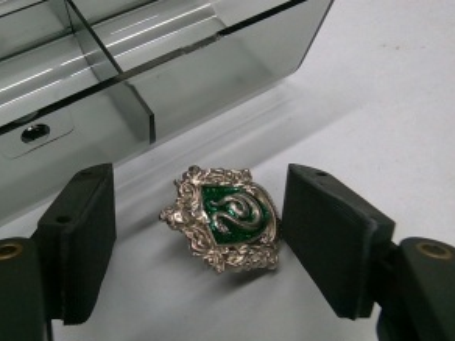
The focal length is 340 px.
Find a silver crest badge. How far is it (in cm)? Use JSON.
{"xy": [222, 212], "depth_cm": 9.9}
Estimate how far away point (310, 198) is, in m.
0.08
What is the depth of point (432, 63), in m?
0.14
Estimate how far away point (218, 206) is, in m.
0.10
